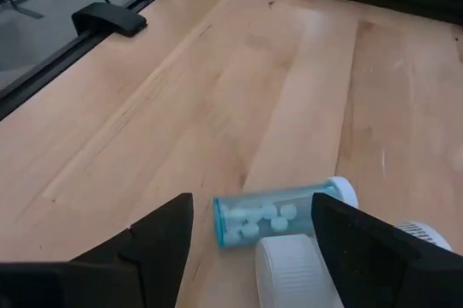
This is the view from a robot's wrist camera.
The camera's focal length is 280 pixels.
Q: need to line the fingers up with the white bottle at (294, 273), which way, left or right?
1) right
2) left
A: 1
Q: How far are the gripper fingertips from the teal vial at (273, 216)?
A: 1.5 cm
Q: you need to point at the white bottle at (294, 273) - up or down in your camera picture?
1) up
2) down
A: 2
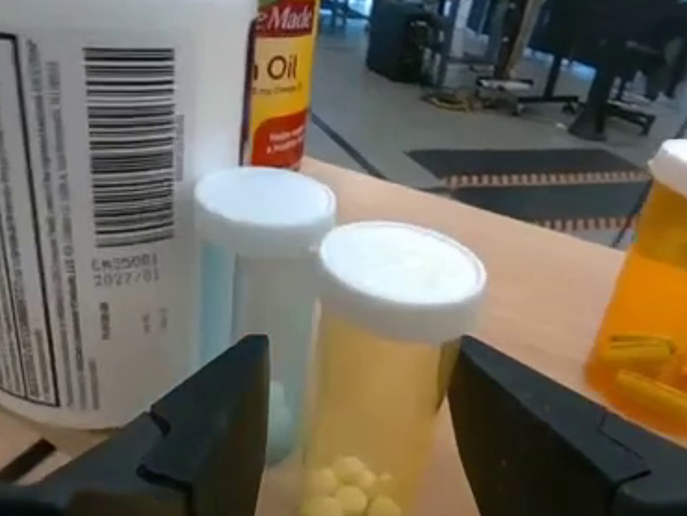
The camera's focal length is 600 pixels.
Q: need to line the fingers up with the big white bottle at (80, 138), which way, left or right?
1) left
2) right
A: 1
Q: How far are the gripper fingertips from the pale yellow vial at (388, 379)?
A: 1.5 cm
Q: you need to point at the small teal vial at (257, 288) - up or down in your camera picture?
1) up
2) down
A: 1
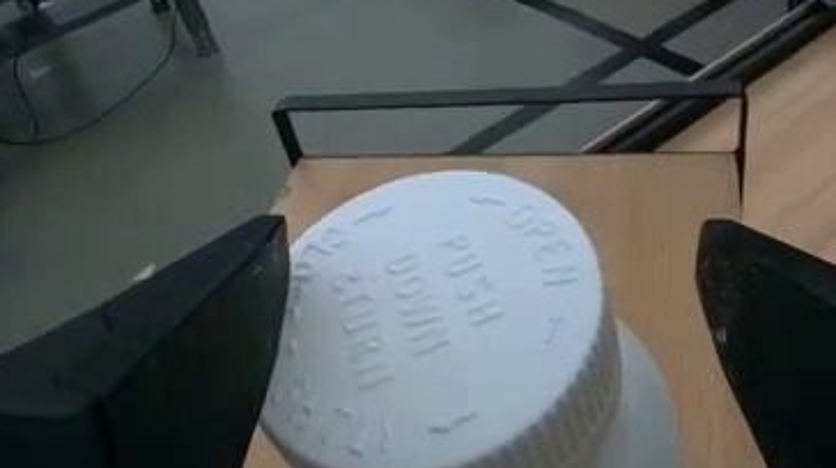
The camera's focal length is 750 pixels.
Q: How far are the gripper fingertips from the white ribbed-cap bottle at (455, 354)?
A: 1.9 cm
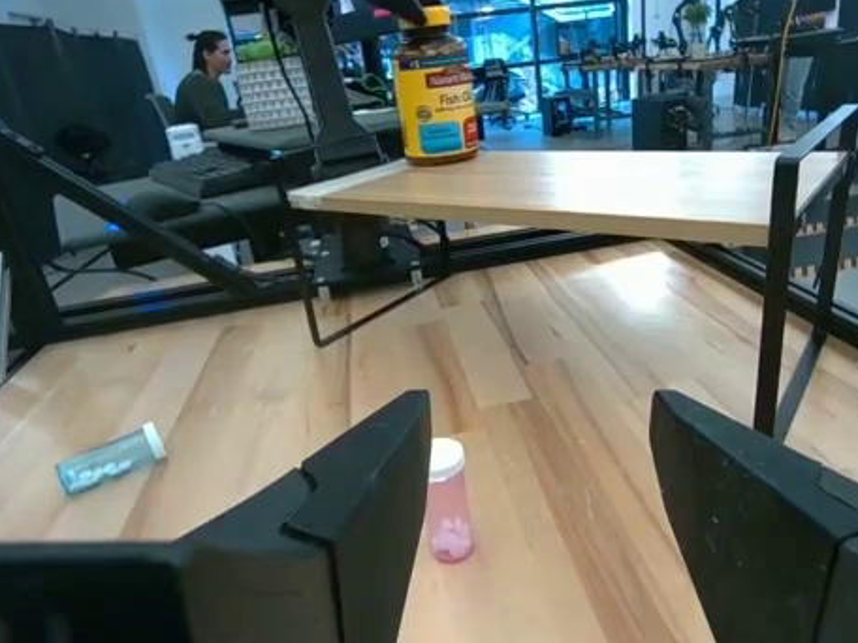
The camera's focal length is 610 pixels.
Q: How far are the gripper fingertips from the small pink vial at (443, 499)?
1) 12.8 cm
2) 20.5 cm
A: 2
